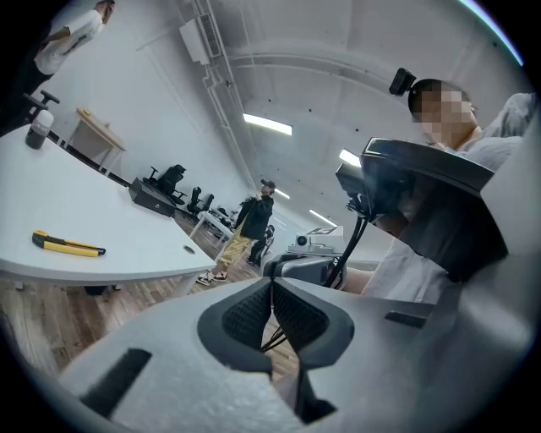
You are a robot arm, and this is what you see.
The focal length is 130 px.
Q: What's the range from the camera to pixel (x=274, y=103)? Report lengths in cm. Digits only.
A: 233.9
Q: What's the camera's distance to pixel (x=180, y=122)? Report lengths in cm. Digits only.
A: 217.4
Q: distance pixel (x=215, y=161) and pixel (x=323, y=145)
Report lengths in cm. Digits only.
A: 317.6
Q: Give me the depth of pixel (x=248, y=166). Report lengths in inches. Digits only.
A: 183.8
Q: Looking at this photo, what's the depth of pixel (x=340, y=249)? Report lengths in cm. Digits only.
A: 18.4
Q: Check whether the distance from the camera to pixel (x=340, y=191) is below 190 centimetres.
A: no
